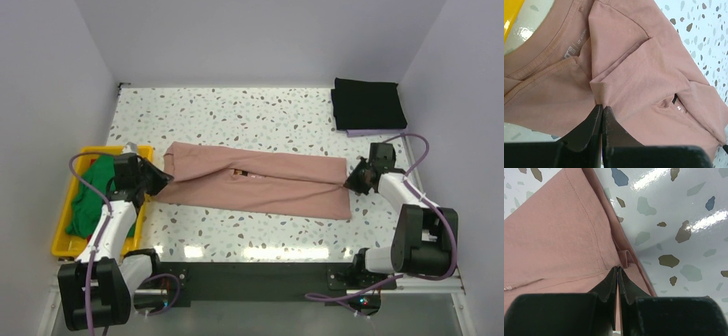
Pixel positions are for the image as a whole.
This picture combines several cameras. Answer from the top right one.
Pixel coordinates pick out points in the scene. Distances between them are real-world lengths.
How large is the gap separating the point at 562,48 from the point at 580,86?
0.171 feet

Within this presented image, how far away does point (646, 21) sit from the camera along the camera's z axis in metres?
0.254

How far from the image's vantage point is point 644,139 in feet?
1.056

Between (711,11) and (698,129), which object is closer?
(711,11)

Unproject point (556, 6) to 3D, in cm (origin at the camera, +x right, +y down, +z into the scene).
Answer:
(-6.6, -8.5, 18.2)

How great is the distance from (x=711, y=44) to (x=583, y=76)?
0.358m

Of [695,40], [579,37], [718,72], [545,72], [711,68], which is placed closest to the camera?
[545,72]

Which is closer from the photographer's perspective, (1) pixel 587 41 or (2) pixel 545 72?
(2) pixel 545 72

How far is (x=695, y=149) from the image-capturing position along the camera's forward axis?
0.033 metres

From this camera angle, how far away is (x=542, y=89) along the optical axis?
7.50 inches

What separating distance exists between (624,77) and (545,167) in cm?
21.5

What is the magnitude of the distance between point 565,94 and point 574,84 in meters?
0.016

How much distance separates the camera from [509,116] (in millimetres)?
175

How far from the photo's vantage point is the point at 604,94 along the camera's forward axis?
0.152 m

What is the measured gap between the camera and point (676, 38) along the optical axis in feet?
0.988

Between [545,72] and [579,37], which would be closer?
[545,72]

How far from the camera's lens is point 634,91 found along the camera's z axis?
10.23 inches

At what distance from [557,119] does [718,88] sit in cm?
47.3

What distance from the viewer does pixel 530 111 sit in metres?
0.188

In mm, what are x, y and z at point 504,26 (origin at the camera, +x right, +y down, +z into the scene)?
(-75, -38, 110)

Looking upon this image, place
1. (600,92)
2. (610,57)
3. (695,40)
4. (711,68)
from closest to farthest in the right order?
(600,92), (610,57), (695,40), (711,68)

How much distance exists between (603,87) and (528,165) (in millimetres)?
126

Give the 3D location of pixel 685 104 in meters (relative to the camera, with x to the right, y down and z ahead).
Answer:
(0.156, 0.047, 0.383)
